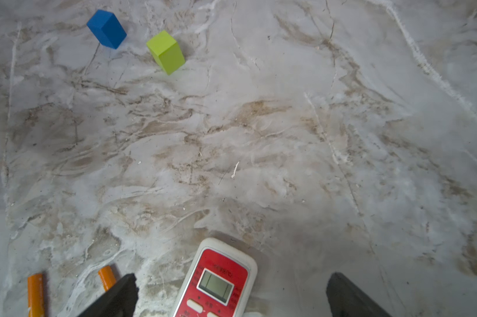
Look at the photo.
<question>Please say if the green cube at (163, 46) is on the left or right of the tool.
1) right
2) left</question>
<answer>2</answer>
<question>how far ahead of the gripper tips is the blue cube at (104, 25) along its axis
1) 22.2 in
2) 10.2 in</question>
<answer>2</answer>
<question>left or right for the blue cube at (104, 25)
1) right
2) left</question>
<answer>2</answer>
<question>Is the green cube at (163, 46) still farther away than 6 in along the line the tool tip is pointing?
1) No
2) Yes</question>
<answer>2</answer>
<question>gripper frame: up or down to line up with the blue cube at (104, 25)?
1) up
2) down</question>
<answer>1</answer>
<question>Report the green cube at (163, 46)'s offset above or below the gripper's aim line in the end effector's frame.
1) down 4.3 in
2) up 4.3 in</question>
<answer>2</answer>
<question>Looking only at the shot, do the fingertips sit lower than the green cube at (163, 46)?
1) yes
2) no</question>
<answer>1</answer>
